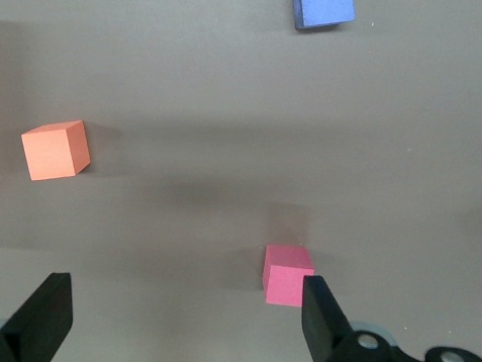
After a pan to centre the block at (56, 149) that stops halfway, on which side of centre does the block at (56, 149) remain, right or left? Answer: Left
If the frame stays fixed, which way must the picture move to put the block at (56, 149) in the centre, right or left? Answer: Right
